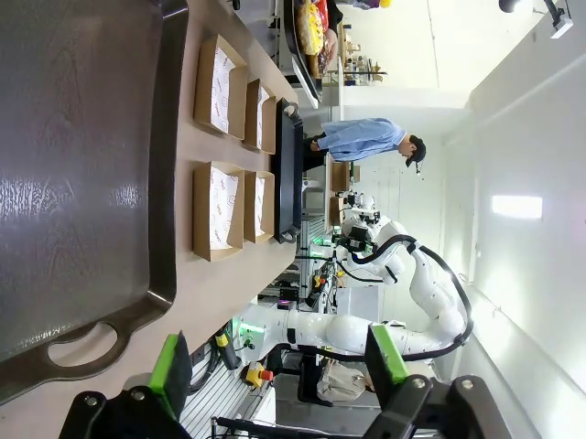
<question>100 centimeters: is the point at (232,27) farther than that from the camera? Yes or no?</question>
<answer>no</answer>
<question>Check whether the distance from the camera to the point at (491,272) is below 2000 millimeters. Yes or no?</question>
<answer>no</answer>
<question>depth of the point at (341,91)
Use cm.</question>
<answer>422.7 centimeters</answer>
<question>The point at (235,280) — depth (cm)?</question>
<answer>62.8 centimeters</answer>
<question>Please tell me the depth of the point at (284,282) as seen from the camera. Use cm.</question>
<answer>262.9 centimeters</answer>
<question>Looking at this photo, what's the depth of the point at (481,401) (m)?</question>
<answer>0.076 meters</answer>
